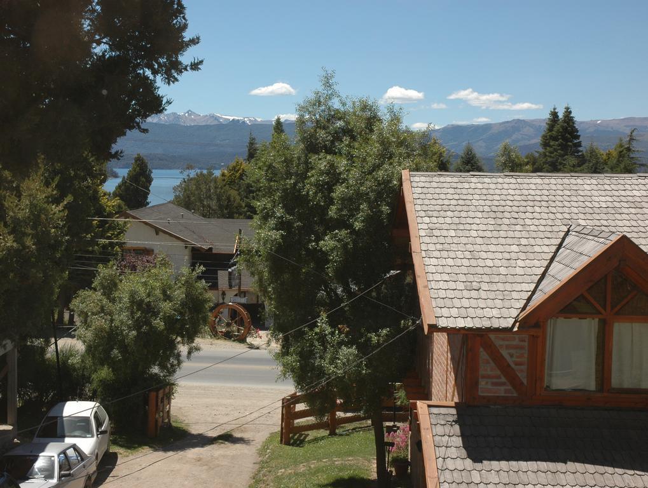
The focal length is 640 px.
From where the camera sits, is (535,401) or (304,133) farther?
(304,133)

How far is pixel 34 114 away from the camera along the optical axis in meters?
10.1

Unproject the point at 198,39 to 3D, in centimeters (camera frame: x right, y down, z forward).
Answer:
(-233, -381, 1186)

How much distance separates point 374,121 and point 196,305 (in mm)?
8652

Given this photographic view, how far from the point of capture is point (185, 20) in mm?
11633

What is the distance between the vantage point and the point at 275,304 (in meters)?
15.2

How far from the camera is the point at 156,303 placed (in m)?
19.6

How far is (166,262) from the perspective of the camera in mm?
21672

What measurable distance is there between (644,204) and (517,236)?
2.45 metres

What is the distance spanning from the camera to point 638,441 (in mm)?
7969

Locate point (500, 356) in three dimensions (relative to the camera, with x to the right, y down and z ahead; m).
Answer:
(2.35, 1.50, 8.52)

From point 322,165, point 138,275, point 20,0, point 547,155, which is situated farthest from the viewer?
point 547,155

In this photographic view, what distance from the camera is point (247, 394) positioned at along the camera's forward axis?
2516 cm

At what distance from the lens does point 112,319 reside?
63.2 ft

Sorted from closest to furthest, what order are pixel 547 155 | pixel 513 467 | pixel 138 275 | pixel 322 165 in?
1. pixel 513 467
2. pixel 322 165
3. pixel 138 275
4. pixel 547 155

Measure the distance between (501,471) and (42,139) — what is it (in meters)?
8.27

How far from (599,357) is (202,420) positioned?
16715mm

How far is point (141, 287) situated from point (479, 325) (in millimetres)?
13652

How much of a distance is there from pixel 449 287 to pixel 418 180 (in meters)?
3.04

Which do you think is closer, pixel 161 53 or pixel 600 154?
pixel 161 53

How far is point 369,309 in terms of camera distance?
14.0 m

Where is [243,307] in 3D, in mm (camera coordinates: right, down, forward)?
(-5088, 3986, 40250)

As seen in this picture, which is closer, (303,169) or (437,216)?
(437,216)
